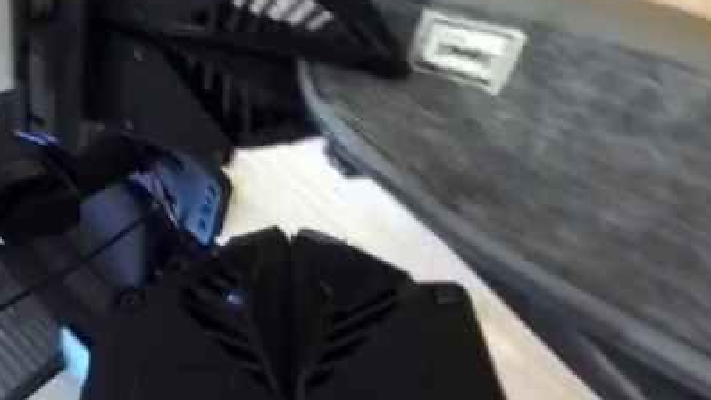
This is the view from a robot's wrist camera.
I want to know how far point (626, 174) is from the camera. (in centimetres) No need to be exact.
About 18 cm
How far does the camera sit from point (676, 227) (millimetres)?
About 171 mm
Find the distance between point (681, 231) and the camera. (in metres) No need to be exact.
About 0.17 m
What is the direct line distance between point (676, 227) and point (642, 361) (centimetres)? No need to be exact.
About 3 cm
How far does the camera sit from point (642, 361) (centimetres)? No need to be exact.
About 17 cm
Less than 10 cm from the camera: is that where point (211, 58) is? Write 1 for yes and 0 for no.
0
